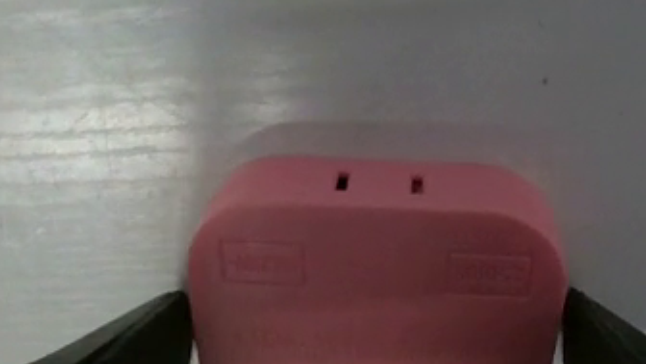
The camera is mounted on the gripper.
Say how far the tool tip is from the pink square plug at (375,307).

roughly 0.020 metres

